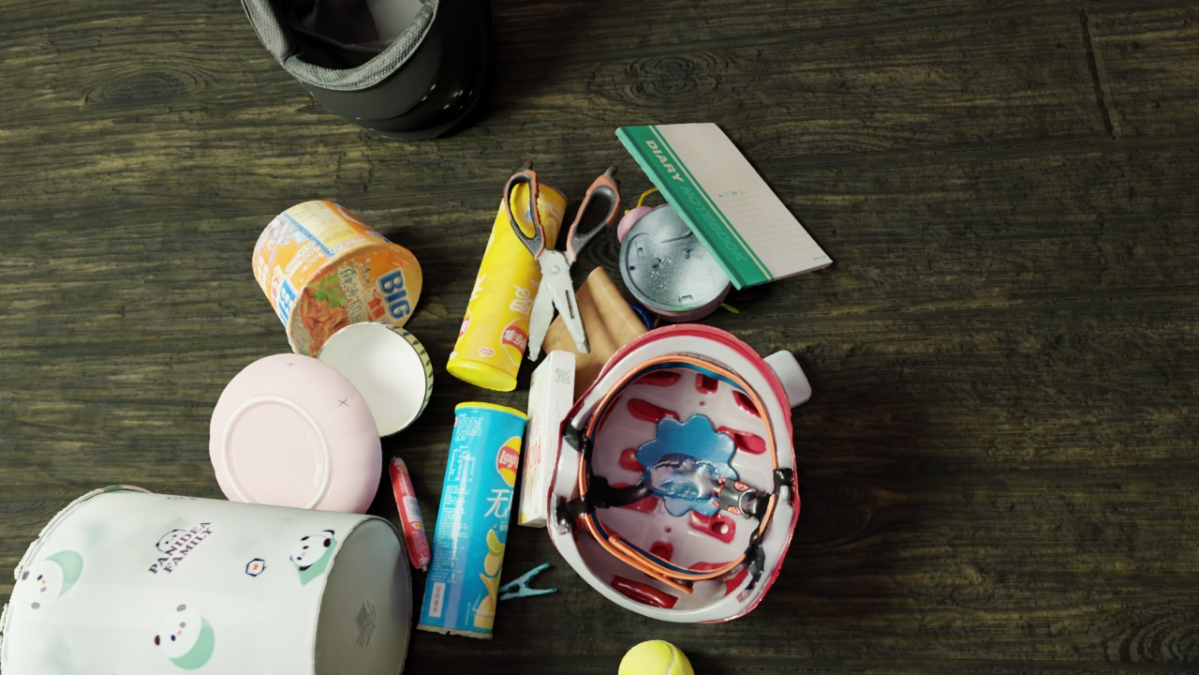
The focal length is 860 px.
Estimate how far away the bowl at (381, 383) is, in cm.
87.1
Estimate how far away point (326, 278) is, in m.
0.835
